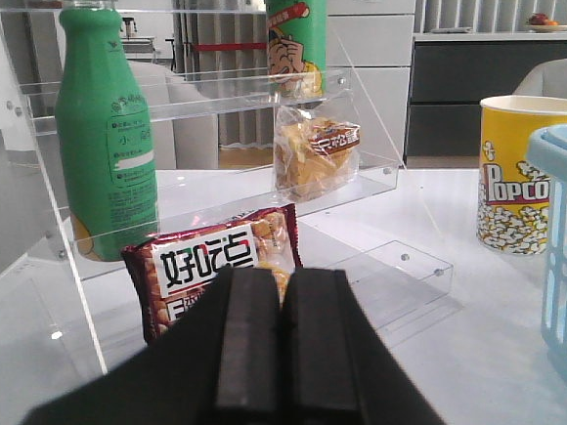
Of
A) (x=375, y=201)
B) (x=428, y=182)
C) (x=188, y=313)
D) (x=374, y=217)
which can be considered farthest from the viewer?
(x=428, y=182)

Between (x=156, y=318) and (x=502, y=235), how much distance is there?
43.8 centimetres

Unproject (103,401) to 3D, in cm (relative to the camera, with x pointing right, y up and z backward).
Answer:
(-2.4, -2.5, -6.6)

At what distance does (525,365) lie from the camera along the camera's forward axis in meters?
0.406

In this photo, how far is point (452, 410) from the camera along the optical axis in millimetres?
362

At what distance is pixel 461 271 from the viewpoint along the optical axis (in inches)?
21.98

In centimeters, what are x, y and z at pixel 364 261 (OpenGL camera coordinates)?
(9.8, -5.9, -58.3)

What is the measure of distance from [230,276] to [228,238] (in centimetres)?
25.4

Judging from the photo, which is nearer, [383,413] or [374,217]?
[383,413]

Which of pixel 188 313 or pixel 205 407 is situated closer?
pixel 205 407

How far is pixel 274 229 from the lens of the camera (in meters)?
0.388

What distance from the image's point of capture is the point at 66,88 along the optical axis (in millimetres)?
329

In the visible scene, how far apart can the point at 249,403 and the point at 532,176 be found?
0.555 metres

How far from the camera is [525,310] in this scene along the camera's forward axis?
0.482 m

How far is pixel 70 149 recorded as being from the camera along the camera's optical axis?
34.0 centimetres

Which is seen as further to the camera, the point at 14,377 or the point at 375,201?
the point at 375,201

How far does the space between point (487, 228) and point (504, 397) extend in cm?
27.6

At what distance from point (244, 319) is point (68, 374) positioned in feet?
1.212

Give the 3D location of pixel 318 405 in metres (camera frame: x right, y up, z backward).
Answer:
(0.005, -0.028, -0.071)

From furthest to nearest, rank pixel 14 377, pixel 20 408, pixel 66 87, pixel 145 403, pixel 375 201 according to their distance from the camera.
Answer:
pixel 375 201
pixel 14 377
pixel 20 408
pixel 66 87
pixel 145 403

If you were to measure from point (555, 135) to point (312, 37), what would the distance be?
0.260 m

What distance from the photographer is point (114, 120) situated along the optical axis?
33.3 centimetres

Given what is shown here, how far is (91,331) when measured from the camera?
319 mm
